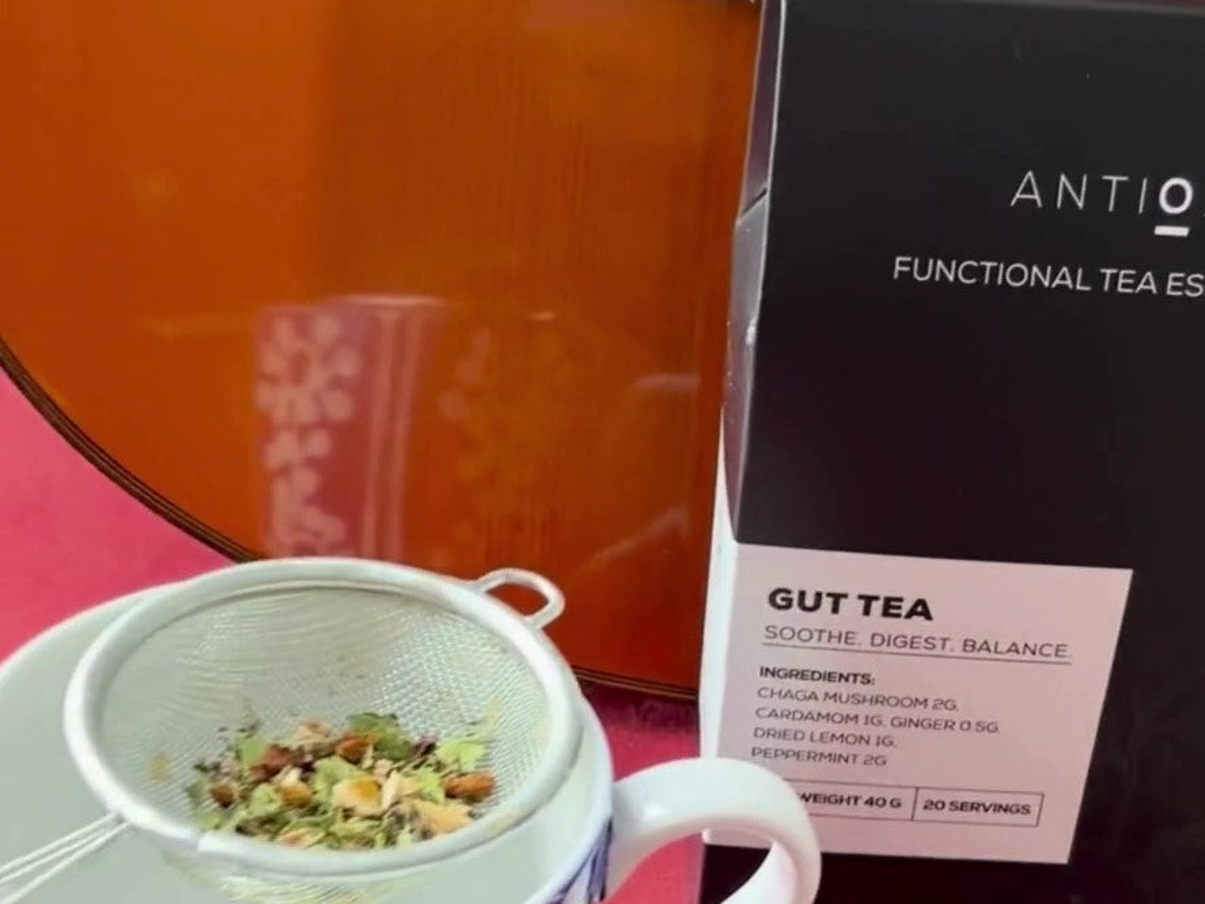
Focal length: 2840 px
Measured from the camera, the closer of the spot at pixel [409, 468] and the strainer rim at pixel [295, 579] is the strainer rim at pixel [295, 579].
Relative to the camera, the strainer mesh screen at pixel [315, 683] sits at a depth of 41.1 cm.
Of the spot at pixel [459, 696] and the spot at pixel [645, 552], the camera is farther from the spot at pixel [645, 552].
